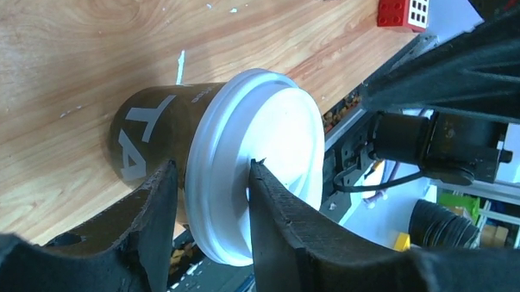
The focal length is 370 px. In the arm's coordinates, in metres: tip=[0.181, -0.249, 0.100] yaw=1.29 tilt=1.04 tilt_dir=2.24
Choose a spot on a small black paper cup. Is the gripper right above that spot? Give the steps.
Small black paper cup: pixel (150, 126)
Going straight down, the gripper lands at: (136, 149)
Gap right in the picture: about 0.006 m
Gap up in the picture: about 0.012 m
Picture right, in the arm's axes = (cos(yaw), sin(yaw)) = (cos(1.29), sin(1.29)) = (0.277, 0.961)
Picture up, in the arm's axes = (-sin(yaw), cos(yaw)) = (-0.961, 0.277)
Move = gap right * picture right + gap up * picture up = 0.006 * (0.277, 0.961) + 0.012 * (-0.961, 0.277) = (-0.010, 0.009) m
Target = tip + move = (0.181, -0.249) + (-0.010, 0.009) = (0.171, -0.240) m
Distance to move = sqrt((-0.010)^2 + 0.009^2) = 0.013 m
Lined up (within 0.02 m)? 0.013 < 0.02, so yes
